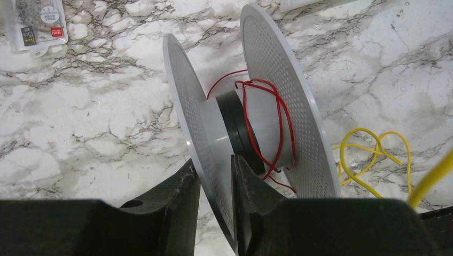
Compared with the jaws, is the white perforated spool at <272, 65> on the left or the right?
right
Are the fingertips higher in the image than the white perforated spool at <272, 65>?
no
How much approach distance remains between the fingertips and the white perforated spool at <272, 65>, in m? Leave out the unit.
0.04
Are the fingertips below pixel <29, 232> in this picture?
no
